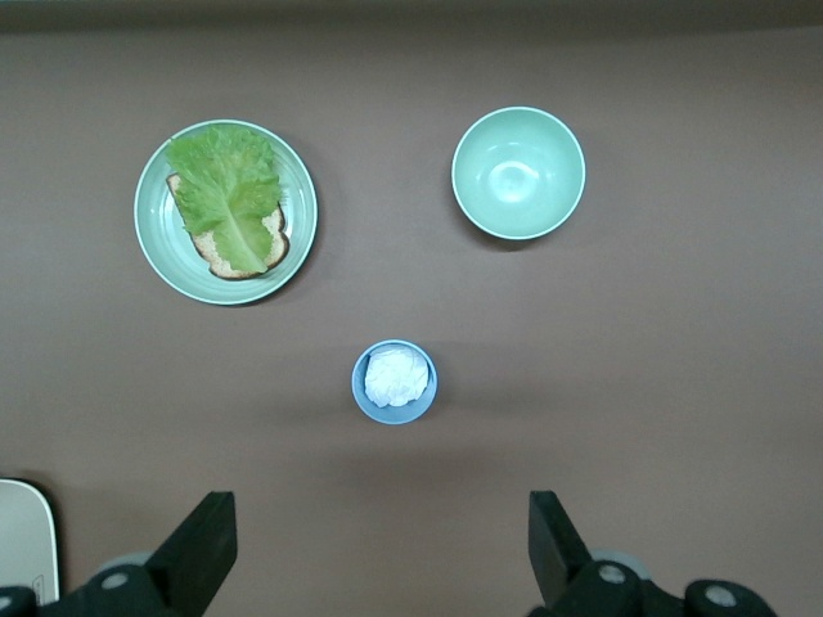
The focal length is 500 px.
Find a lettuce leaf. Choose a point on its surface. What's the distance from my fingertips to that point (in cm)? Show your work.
Where the fingertips would meet: at (384, 502), depth ≈ 16.4 cm
Lettuce leaf: at (230, 192), depth ≈ 52.6 cm
Forward = object depth - fingertip depth = 52.6 - 16.4 = 36.2 cm
Right of the fingertips ≈ -18.5 cm
Down from the fingertips ≈ -19.2 cm
Total distance = √(forward² + right² + down²) = √(36.2² + (-18.5)² + (-19.2)²) = 45.0 cm
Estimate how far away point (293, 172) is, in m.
0.545
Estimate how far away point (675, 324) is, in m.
0.557
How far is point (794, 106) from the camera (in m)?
0.547
